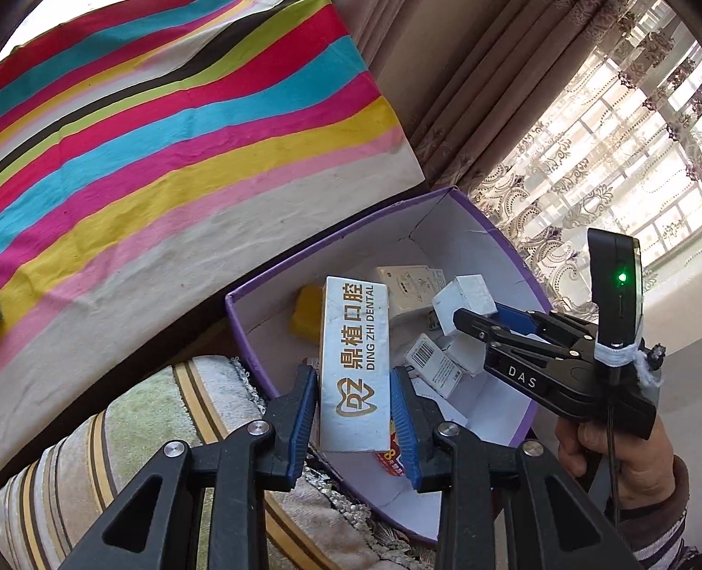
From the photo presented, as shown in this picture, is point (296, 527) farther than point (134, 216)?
No

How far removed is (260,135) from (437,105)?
2.577 ft

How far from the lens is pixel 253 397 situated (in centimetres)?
15.6

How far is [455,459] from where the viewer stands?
6.1 centimetres

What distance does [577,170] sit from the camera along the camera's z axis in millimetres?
653

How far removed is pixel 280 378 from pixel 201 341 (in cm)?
10.7

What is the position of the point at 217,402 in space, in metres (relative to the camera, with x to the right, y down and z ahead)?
(-0.072, 0.062, 0.133)

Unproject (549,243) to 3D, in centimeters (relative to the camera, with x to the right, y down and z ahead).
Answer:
(70.6, -15.7, 84.2)

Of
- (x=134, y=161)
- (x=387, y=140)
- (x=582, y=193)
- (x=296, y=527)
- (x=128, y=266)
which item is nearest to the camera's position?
(x=296, y=527)

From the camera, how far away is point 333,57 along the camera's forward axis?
29.3cm

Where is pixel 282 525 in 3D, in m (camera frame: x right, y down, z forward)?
(-0.029, 0.100, 0.087)

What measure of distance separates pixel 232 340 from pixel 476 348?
234mm

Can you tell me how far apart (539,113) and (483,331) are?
811mm

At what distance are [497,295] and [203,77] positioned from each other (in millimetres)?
520

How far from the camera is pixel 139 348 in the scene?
140 mm

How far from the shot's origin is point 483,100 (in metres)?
0.661

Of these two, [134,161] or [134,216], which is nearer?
[134,216]

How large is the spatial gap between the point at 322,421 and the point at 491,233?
12.48 inches

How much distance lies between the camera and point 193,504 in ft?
0.170

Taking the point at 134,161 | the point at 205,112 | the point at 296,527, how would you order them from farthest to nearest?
the point at 205,112
the point at 134,161
the point at 296,527

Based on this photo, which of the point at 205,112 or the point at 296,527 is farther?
the point at 205,112

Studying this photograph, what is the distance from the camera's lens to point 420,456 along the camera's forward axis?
2.65 inches

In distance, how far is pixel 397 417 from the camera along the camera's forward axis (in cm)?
9.5
